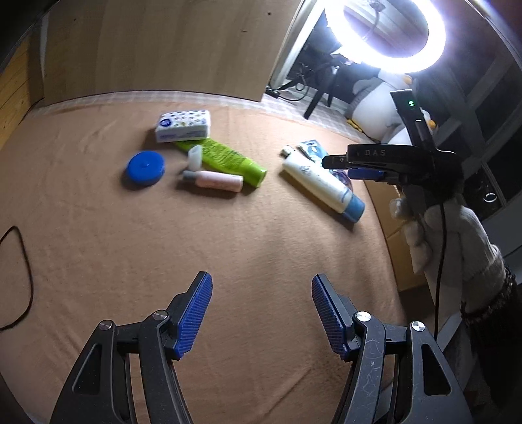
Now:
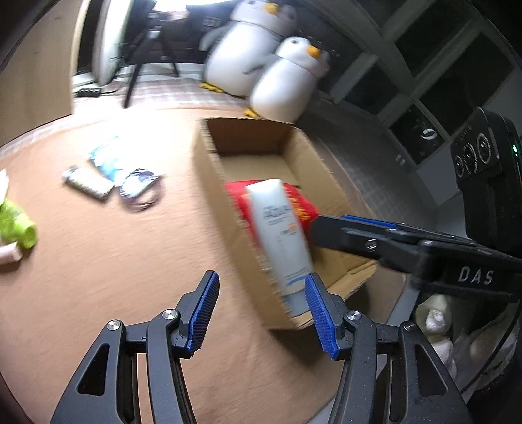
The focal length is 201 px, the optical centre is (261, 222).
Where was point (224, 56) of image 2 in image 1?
[372, 106]
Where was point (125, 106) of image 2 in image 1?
[305, 117]
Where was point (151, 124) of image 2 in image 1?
[331, 141]
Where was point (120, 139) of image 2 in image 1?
[318, 143]
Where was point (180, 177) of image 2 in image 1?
[358, 187]
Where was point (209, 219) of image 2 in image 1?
[376, 219]
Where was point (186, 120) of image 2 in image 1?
hidden
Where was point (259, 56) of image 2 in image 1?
[395, 115]
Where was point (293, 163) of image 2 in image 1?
hidden
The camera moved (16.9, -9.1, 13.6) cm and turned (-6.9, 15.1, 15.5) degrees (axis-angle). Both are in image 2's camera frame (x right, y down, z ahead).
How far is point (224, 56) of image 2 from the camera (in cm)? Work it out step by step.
Same point in image 1: (372, 106)
Lens distortion: too large to triangulate
Depth by eye ≈ 32.0 cm
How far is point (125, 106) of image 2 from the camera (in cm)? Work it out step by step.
Same point in image 1: (305, 117)
Lens distortion: too large to triangulate
Depth by eye ≈ 25.7 cm
